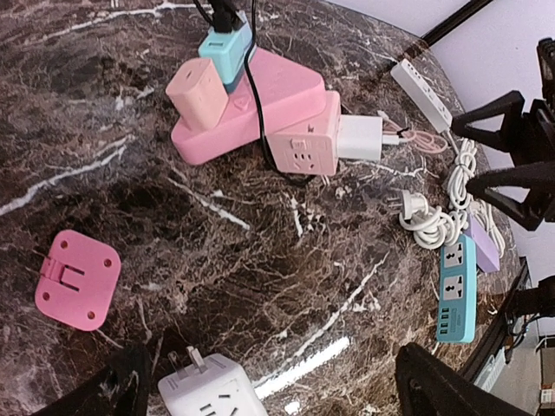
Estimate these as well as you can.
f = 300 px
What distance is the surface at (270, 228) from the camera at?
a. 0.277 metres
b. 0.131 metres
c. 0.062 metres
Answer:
a
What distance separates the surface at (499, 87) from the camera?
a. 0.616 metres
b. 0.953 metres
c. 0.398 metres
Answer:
a
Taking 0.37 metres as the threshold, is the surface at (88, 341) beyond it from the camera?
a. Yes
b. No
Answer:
b
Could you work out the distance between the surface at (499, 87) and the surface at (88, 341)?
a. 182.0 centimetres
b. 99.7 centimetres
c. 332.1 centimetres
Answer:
b
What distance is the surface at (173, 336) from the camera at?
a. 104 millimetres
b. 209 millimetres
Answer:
b
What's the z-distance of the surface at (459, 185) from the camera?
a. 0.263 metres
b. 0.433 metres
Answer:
b
